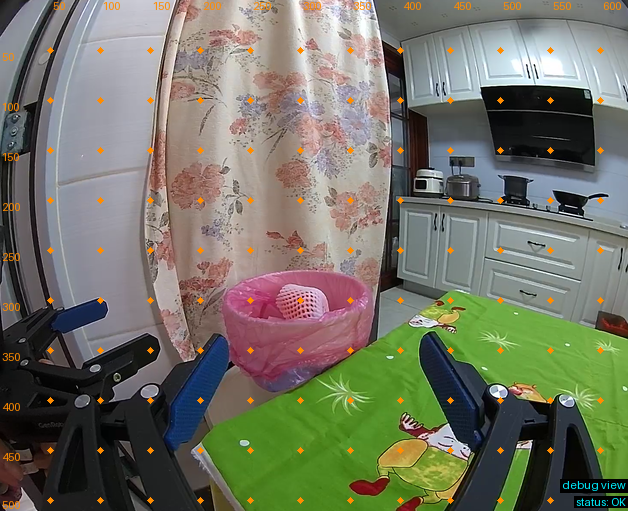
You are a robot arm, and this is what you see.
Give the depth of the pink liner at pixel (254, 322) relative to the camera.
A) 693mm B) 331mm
B) 331mm
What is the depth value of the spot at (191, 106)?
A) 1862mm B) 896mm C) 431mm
C) 431mm
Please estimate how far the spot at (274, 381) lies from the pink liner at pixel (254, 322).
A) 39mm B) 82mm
B) 82mm
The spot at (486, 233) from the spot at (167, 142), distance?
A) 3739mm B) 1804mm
B) 1804mm
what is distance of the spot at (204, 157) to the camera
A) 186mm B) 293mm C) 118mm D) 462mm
D) 462mm
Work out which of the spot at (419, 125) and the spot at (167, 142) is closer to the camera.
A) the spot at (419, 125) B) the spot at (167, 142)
B) the spot at (167, 142)
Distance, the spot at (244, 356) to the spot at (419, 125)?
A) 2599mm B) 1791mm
A) 2599mm
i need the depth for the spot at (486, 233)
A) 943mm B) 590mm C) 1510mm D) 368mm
C) 1510mm
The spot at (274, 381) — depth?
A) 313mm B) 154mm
A) 313mm
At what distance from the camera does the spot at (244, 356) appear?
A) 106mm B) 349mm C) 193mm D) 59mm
B) 349mm
